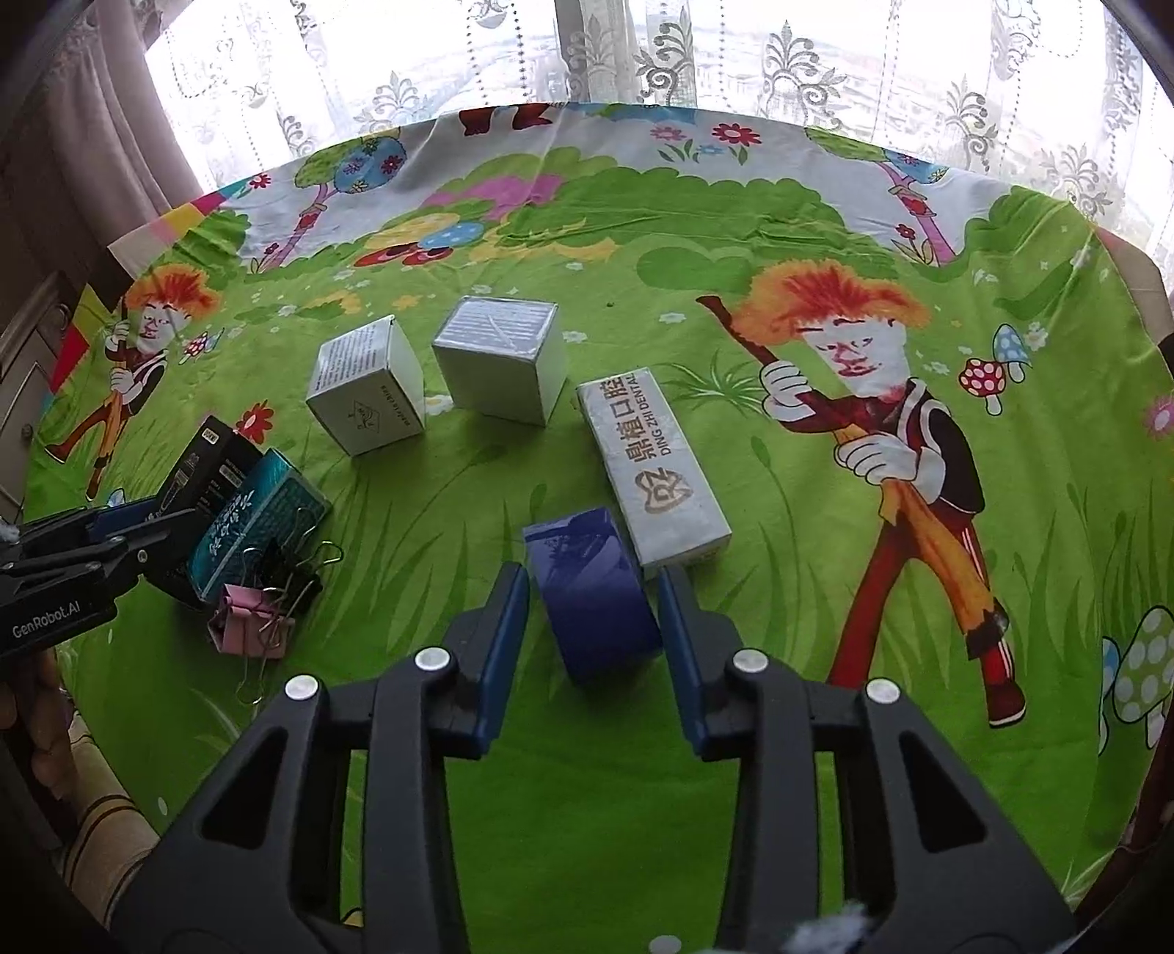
Q1. In photo terms, if a rope tied to the teal box at column 275, row 505 is pulled rightwards, does the teal box at column 275, row 505 move away from the centre or toward the centre?
A1. Toward the centre.

Q2. Could the gripper sweep through the whole left half of the photo and hit the part of the green cartoon cloth at column 907, row 365?
A2. No.

